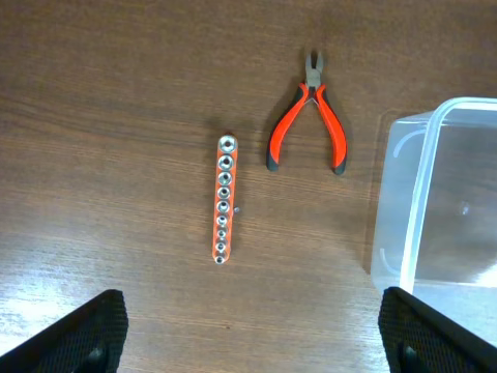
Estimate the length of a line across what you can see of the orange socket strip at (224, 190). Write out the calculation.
Actual span ~ 12.4 cm
Edge pixels: (219, 263), (228, 135)
Span in pixels = sqrt((228 - 219)**2 + (263 - 135)**2) = 128 px
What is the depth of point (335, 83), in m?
0.31
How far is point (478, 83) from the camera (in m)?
0.31
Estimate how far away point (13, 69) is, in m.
0.30
